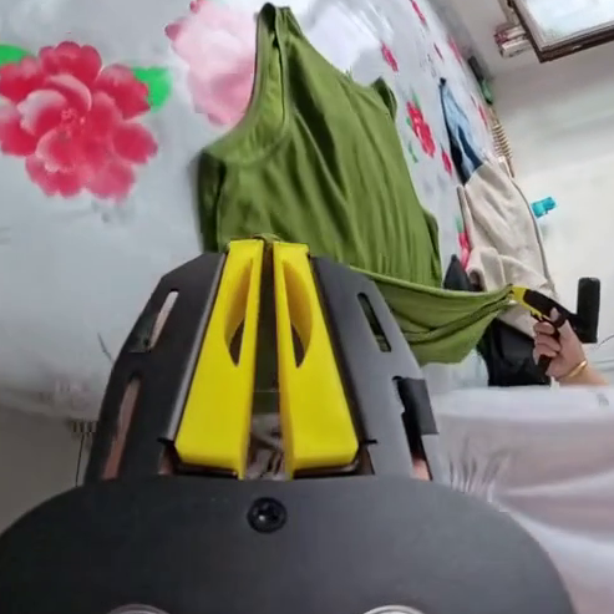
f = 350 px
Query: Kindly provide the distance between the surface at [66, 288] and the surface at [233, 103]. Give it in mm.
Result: About 280 mm.
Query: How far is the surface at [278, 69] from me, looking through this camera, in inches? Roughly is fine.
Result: About 15 in.
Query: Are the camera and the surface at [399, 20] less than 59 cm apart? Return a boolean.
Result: False
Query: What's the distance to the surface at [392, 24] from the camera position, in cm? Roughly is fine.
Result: About 86 cm.
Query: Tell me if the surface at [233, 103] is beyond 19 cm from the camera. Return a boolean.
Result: True
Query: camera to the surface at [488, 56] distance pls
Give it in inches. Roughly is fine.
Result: About 77 in.
